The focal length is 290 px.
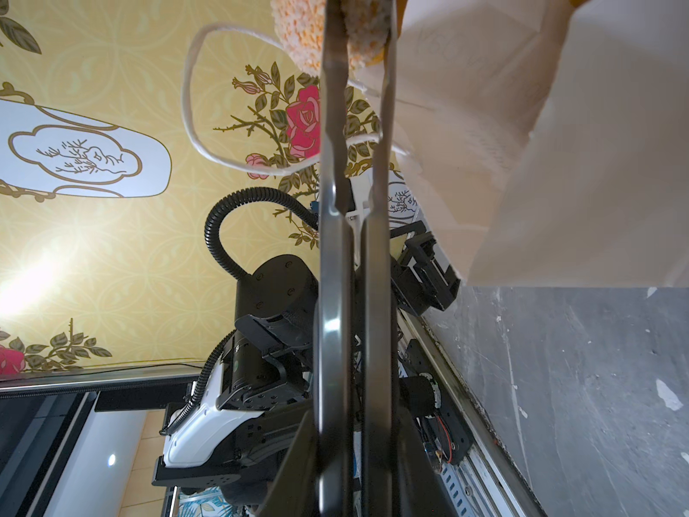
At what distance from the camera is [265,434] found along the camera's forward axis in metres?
0.43

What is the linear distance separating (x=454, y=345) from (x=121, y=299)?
0.65 m

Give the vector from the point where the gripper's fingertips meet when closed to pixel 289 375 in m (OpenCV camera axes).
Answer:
(-0.054, 0.053, 0.181)

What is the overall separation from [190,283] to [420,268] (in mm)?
524

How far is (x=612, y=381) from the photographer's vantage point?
0.27 metres

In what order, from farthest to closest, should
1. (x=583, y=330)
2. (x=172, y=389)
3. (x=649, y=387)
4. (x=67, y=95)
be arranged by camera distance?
1. (x=172, y=389)
2. (x=67, y=95)
3. (x=583, y=330)
4. (x=649, y=387)

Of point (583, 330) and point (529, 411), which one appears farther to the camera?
point (529, 411)

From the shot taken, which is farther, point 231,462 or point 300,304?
point 231,462

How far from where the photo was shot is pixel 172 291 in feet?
2.00

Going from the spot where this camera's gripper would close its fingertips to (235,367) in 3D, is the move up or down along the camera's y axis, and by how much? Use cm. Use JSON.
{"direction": "down", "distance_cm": 5.3}

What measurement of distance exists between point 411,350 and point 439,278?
14.55 inches

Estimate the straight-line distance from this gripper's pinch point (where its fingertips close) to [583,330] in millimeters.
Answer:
323

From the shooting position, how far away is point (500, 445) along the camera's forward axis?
39.7 cm

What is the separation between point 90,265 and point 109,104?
28.0 cm

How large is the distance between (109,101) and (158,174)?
0.347 feet

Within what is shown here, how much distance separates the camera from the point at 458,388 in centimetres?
46.8

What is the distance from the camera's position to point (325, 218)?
7.3cm

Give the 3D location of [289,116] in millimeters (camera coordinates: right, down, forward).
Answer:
(-91, -222, 491)

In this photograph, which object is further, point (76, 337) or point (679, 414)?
point (76, 337)

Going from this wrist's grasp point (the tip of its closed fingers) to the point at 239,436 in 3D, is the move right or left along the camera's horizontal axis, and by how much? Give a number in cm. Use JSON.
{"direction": "left", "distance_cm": 15.6}

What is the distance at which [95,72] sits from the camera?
405 millimetres

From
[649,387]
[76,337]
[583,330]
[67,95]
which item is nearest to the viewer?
[649,387]

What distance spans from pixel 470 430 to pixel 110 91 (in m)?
0.69

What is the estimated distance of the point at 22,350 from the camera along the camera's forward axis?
607 millimetres

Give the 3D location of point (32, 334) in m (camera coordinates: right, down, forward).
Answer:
(-0.619, 0.140, 0.593)

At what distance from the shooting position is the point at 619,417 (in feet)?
0.88

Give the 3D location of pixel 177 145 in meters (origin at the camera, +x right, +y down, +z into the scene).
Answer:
(-0.266, -0.168, 0.472)
